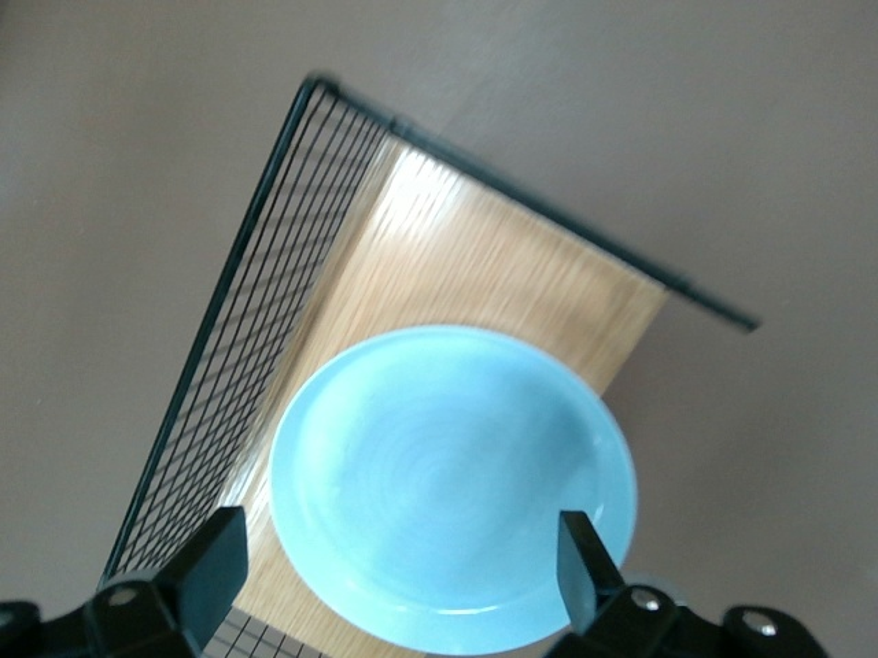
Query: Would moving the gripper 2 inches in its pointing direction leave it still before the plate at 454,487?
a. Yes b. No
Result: a.
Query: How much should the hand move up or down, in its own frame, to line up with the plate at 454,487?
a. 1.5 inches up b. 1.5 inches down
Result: b.
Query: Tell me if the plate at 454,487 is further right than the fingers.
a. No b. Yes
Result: b.
